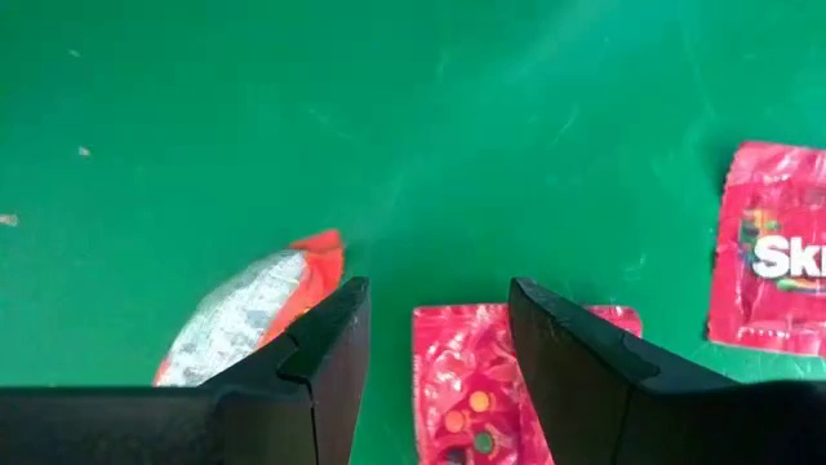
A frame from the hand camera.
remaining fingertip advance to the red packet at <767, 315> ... 3 cm
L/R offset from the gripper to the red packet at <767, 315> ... Right: 12 cm
